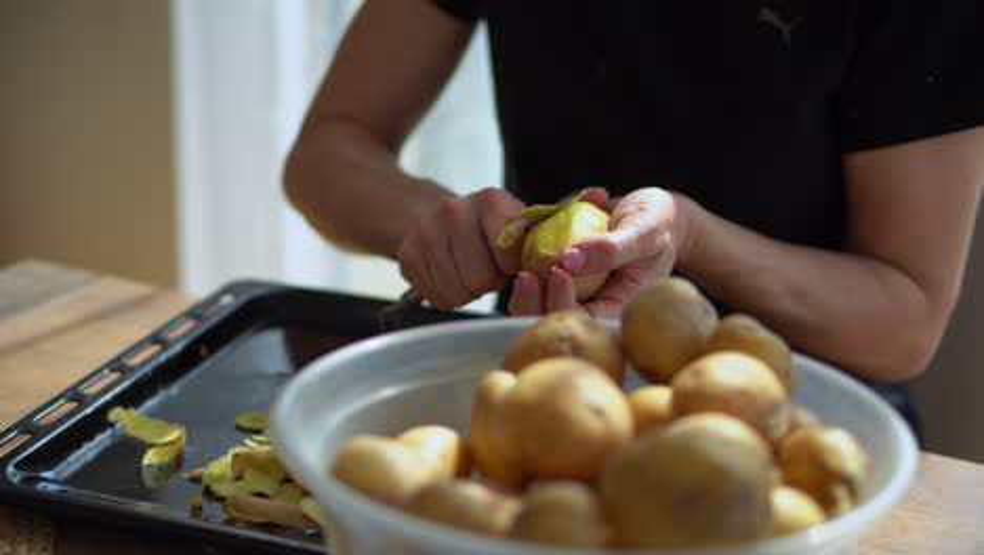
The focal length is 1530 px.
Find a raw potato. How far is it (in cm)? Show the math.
Pixel: (690, 484)
Endpoints: (602, 501), (772, 469)
Size in pixels = √((772 − 602)² + (501 − 469)²) = 173 px
Physical size ≈ 7.6 cm
Depth = focal length × physical size ÷ size in pixels = 1530 × 7.6 ÷ 173 = 67.2 cm
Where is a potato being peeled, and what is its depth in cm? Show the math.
Pixel: (562, 238)
Endpoints: (541, 282), (589, 202)
Size in pixels = √((589 − 541)² + (282 − 202)²) = 93 px
Physical size ≈ 6.3 cm
Depth = focal length × physical size ÷ size in pixels = 1530 × 6.3 ÷ 93 = 103.6 cm
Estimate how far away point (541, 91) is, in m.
1.360
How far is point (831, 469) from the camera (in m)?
0.708
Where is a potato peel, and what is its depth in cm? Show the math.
Pixel: (146, 427)
Endpoints: (108, 415), (181, 440)
Size in pixels = √((181 − 108)² + (440 − 415)²) = 77 px
Physical size ≈ 5.2 cm
Depth = focal length × physical size ÷ size in pixels = 1530 × 5.2 ÷ 77 = 103.3 cm
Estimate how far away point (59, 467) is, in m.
0.991
